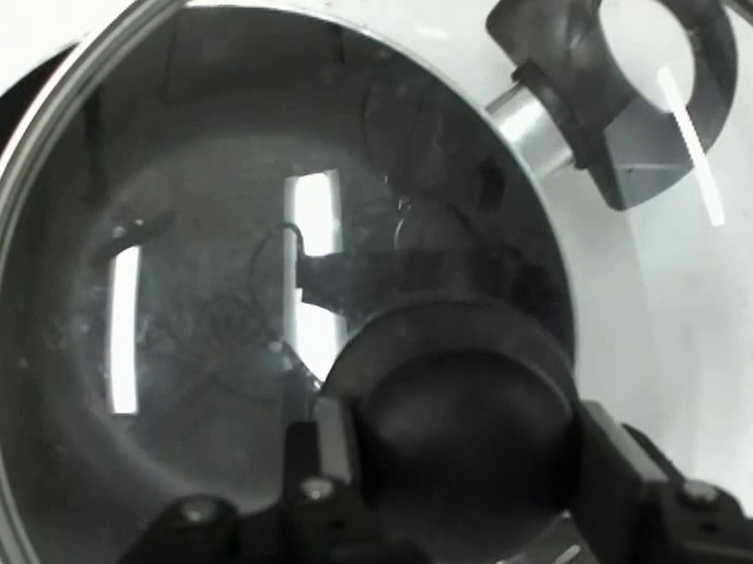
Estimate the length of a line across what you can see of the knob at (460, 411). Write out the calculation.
Actual span ≈ 5.6 cm
Edge pixels: (416, 303), (519, 551)
Span in pixels = √((519 − 416)² + (551 − 303)²) = 269 px
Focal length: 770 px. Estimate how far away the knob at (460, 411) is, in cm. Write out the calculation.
Depth = focal length × actual span / span in pixels = 770 × 5.6 / 269 = 16.0 cm
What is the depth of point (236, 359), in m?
0.219
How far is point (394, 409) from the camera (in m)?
0.153
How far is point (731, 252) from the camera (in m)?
0.356
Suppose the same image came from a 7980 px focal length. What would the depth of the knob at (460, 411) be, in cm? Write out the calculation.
Depth = focal length × actual span / span in pixels = 7980 × 5.6 / 269 = 166.1 cm
